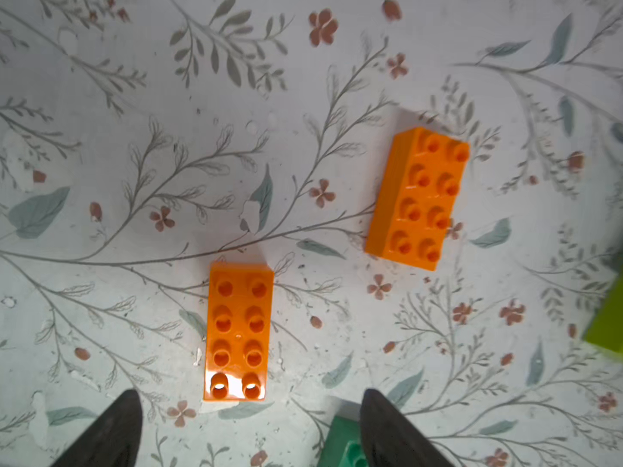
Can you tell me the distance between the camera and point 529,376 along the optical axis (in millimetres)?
219

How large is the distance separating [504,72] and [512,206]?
0.073 metres

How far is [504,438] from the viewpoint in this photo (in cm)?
21.7

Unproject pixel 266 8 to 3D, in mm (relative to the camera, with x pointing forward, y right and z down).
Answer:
(149, -24, -108)

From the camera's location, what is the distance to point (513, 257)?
20.7 centimetres

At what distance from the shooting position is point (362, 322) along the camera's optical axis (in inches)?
7.07

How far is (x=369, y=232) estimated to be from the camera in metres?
0.175

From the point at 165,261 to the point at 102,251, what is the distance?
32mm

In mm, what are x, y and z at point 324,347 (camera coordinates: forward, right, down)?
(174, 6, 63)

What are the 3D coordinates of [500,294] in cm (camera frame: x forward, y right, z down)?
(20.6, 11.4, 3.6)

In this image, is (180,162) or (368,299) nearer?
(180,162)

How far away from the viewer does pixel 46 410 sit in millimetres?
127

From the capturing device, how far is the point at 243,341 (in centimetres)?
13.8

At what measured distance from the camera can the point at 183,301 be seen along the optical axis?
14.6 cm

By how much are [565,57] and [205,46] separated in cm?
20.9

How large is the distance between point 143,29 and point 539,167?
236 mm

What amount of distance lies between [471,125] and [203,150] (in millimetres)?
155

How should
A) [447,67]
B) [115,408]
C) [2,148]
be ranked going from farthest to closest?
1. [447,67]
2. [2,148]
3. [115,408]

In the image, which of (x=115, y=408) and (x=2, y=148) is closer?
(x=115, y=408)

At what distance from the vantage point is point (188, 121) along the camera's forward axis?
5.53 inches

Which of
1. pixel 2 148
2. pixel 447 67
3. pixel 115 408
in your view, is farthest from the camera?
pixel 447 67

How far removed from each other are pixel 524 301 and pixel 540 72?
0.129m

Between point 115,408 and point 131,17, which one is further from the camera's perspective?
point 131,17
